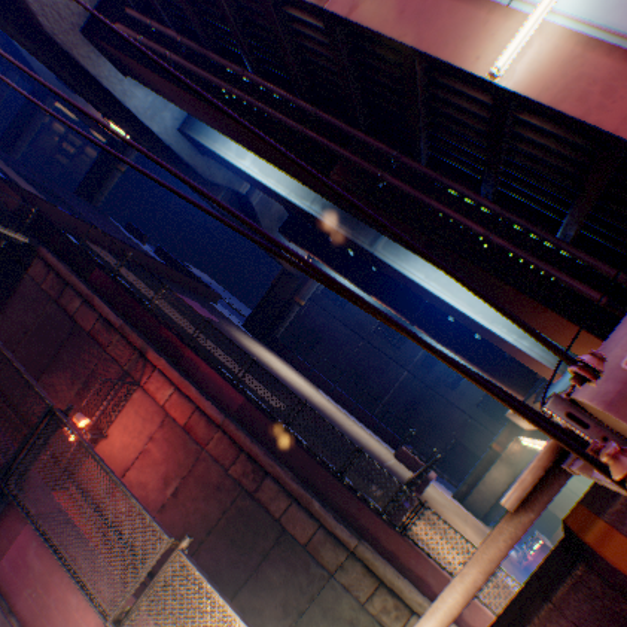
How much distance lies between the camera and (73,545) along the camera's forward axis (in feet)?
18.2

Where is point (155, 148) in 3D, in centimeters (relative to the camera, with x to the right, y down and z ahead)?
(-725, -746, 2226)

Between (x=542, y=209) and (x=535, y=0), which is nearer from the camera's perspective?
(x=535, y=0)

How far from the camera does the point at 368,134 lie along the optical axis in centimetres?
1177

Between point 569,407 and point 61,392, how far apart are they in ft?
68.0

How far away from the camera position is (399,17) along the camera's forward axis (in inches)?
321

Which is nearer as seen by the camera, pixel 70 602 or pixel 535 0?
pixel 70 602

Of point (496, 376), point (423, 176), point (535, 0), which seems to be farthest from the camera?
point (496, 376)

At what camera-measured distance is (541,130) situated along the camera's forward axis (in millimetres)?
7957

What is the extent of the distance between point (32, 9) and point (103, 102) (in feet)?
15.5

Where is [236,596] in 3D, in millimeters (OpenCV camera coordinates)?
(-2577, 9411, 15081)

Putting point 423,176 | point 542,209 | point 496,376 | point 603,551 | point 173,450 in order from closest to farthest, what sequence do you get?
point 603,551
point 542,209
point 423,176
point 173,450
point 496,376

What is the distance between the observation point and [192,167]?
22.7 metres

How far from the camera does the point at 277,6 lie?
10.0m

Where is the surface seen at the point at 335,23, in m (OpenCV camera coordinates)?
(0.38, -5.05, 8.77)

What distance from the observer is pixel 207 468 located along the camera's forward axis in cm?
1640

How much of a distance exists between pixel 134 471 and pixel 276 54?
14487 mm

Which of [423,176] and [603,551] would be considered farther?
[423,176]

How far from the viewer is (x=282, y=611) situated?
47.7 feet

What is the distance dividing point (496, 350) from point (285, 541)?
1581cm

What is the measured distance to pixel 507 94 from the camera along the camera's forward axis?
24.2 feet

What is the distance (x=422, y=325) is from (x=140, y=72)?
18.2 m

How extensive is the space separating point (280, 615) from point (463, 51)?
51.3 ft
